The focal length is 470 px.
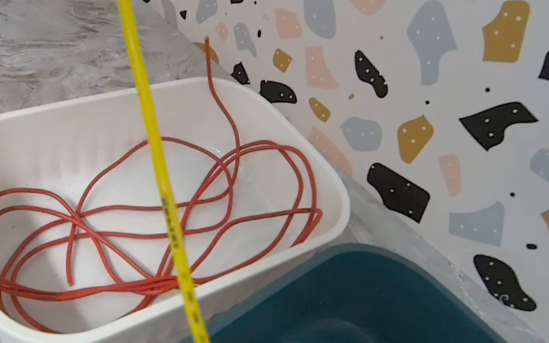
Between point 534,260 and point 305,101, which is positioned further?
point 305,101

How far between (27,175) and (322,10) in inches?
11.71

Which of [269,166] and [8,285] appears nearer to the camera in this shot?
[8,285]

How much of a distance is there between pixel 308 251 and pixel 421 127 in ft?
0.628

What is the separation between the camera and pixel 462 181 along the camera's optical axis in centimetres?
42.9

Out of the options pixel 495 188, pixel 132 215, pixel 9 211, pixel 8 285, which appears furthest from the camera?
pixel 495 188

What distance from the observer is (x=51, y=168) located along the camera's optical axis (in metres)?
0.315

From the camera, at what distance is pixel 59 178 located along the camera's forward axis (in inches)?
12.66

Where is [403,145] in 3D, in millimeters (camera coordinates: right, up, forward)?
(103, 21, 450)

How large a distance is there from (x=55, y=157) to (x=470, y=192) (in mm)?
328

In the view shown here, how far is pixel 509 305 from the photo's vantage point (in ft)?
1.434

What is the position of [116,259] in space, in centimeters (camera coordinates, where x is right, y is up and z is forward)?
(-10.9, -5.7, 30.4)

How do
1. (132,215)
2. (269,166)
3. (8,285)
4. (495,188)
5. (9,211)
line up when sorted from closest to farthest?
1. (8,285)
2. (9,211)
3. (132,215)
4. (269,166)
5. (495,188)

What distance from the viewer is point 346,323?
33.3 centimetres

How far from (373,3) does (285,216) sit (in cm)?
18.9

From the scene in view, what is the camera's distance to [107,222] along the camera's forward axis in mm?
322

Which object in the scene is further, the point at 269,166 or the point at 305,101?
the point at 305,101

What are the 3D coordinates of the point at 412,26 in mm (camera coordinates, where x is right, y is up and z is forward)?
(102, 108, 411)

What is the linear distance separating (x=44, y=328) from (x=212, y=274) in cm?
11.0

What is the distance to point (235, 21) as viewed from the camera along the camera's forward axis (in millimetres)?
519

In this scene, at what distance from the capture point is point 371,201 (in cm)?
44.9

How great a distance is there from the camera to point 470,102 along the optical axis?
40.6 cm

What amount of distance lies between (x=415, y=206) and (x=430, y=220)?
0.052ft
